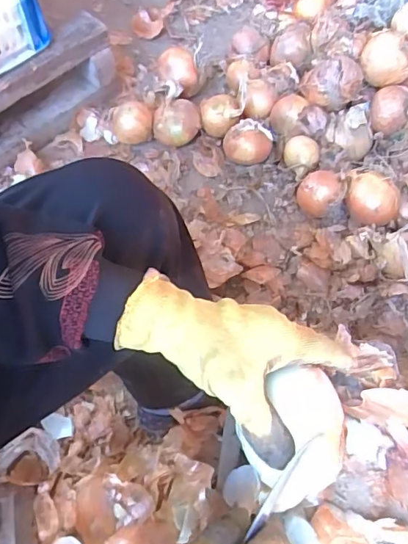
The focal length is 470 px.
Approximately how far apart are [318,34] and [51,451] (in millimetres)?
838

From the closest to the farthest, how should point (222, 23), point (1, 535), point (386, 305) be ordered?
1. point (1, 535)
2. point (386, 305)
3. point (222, 23)

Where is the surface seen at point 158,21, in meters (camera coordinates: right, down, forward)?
(-0.099, -0.548, 1.023)

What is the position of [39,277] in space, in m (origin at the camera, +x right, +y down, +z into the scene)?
(-0.094, 0.003, 0.271)

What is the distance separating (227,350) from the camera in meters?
0.293

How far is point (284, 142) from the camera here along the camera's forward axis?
2.823ft

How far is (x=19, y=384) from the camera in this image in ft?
1.014

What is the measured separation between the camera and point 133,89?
37.32 inches

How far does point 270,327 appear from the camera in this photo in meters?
0.312

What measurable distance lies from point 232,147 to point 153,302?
58.4 cm

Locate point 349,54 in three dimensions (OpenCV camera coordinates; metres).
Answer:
(0.255, -0.381, 0.814)

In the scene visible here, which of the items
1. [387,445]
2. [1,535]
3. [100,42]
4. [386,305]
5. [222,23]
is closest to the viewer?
[387,445]

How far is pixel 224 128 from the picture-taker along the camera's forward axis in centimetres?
86.6

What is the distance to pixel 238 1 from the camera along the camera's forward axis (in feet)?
3.637

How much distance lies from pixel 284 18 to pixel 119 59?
35.9 centimetres

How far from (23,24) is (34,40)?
0.034 meters

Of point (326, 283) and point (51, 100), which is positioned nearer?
point (326, 283)

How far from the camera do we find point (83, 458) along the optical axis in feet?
1.997

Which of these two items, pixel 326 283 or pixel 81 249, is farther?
pixel 326 283

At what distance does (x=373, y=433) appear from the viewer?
1.229ft

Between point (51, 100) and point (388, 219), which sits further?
point (51, 100)

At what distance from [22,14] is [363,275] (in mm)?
661

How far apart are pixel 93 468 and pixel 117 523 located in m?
0.069
